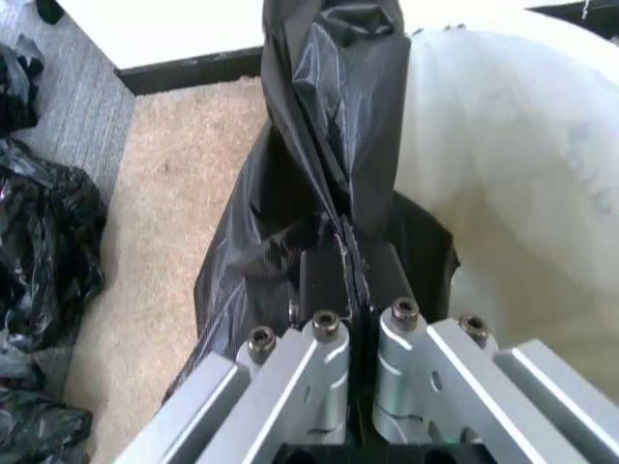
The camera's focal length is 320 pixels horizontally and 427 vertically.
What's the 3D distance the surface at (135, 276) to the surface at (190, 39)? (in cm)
33.0 centimetres
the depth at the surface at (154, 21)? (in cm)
53.1 centimetres
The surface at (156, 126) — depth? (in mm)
640 millimetres
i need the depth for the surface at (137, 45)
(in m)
0.581 metres
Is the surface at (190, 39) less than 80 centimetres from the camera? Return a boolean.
True
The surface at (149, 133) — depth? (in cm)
64.1 centimetres
